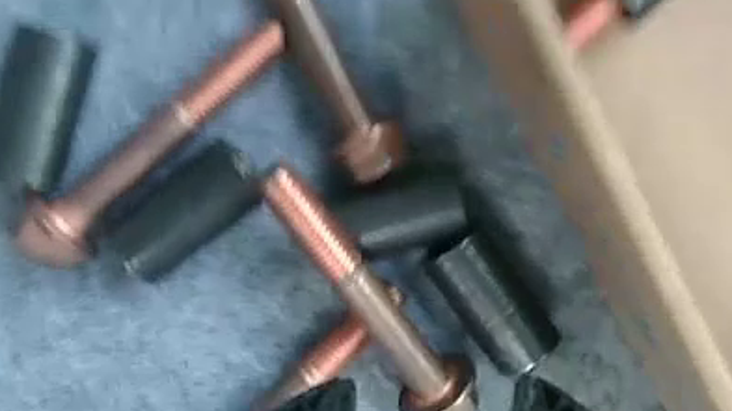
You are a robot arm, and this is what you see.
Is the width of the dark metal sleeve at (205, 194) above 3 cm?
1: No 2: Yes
1
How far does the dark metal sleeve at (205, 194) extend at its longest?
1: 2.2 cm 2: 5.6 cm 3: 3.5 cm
3
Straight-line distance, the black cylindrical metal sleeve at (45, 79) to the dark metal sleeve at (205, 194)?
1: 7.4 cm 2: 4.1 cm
2
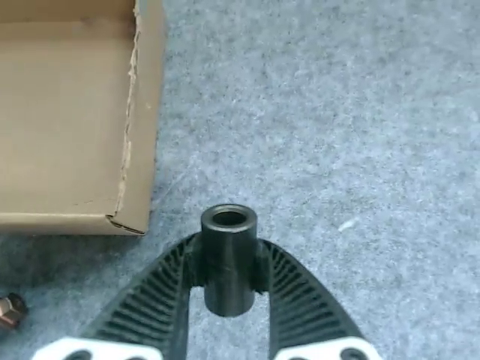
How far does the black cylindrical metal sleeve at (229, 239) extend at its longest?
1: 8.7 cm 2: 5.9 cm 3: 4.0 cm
3
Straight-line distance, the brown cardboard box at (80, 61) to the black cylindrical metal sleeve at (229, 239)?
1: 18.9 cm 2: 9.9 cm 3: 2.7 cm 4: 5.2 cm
1
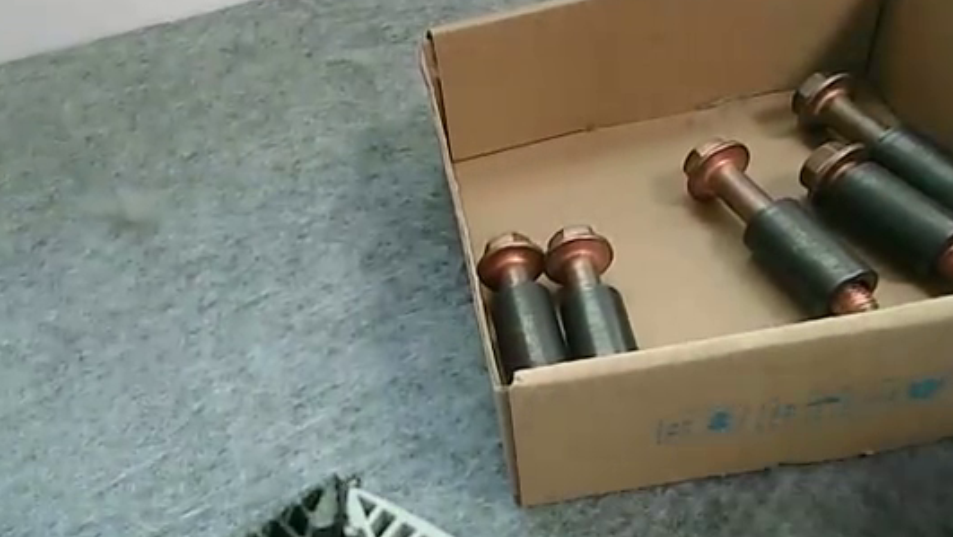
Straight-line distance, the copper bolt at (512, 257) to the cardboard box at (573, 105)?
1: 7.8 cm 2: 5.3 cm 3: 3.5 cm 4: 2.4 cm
1
